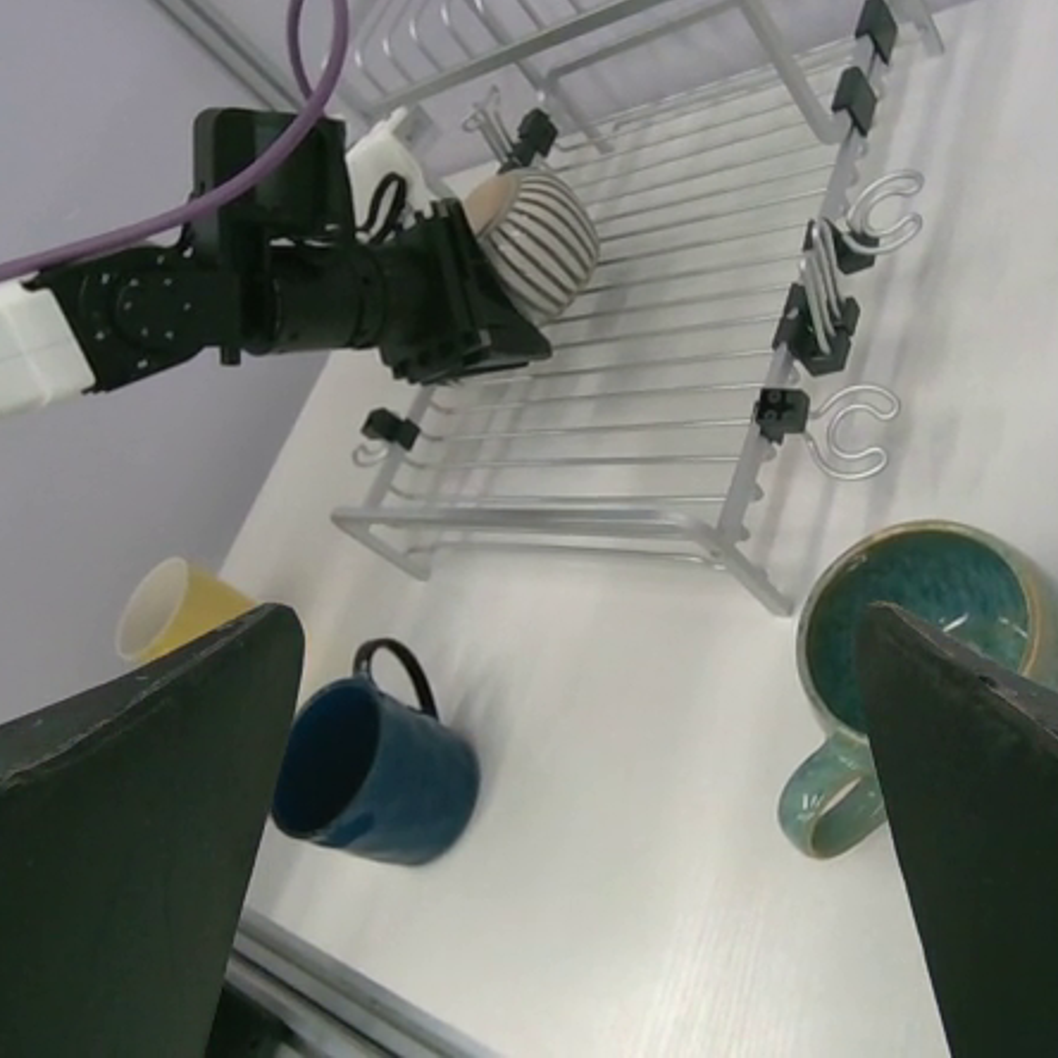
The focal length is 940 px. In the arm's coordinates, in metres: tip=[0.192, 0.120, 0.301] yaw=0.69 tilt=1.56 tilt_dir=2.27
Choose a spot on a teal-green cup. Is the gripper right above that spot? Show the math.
Teal-green cup: pixel (944, 570)
Where the gripper would land: (1045, 967)
Offset right in the picture ≈ 0.017 m (measured parallel to the ground, though from here the point appears left of the landing spot)
Offset up in the picture ≈ 0.132 m
Picture right, in the arm's axes = (cos(yaw), sin(yaw)) = (cos(0.69), sin(0.69)) = (0.771, 0.637)
Picture up, in the arm's axes = (-sin(yaw), cos(yaw)) = (-0.637, 0.771)
Move = offset right * picture right + offset up * picture up = 0.017 * (0.771, 0.637) + 0.132 * (-0.637, 0.771) = (-0.071, 0.113) m
New position = tip + move = (0.192, 0.120) + (-0.071, 0.113) = (0.121, 0.233) m
Length of the move = sqrt((-0.071)^2 + 0.113^2) = 0.133 m
Lined up (within 0.02 m)? 0.133 >= 0.02, so no
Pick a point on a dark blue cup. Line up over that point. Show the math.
Dark blue cup: pixel (377, 782)
Where the gripper would land: (1045, 967)
Offset right in the picture ≈ -0.280 m
Offset up in the picture ≈ 0.110 m
Picture right, in the arm's axes = (cos(yaw), sin(yaw)) = (cos(0.69), sin(0.69)) = (0.771, 0.637)
Picture up, in the arm's axes = (-sin(yaw), cos(yaw)) = (-0.637, 0.771)
Move = offset right * picture right + offset up * picture up = -0.280 * (0.771, 0.637) + 0.110 * (-0.637, 0.771) = (-0.286, -0.094) m
New position = tip + move = (0.192, 0.120) + (-0.286, -0.094) = (-0.094, 0.026) m
Length of the move = sqrt((-0.286)^2 + (-0.094)^2) = 0.301 m
Lined up already (within 0.02 m)? 0.301 >= 0.02, so no
